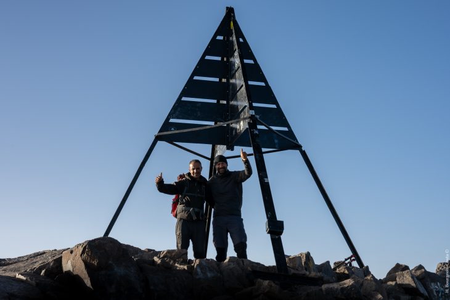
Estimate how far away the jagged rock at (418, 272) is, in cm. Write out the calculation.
Edge pixels: (414, 266), (424, 278)
Physical span ≈ 28.5 cm
Span in pixels = √((424 − 414)² + (278 − 266)²) = 16 px
Focal length ≈ 480 px
Distance = focal length × physical span / span in pixels = 480 × 28.5 / 16 = 855.0 cm
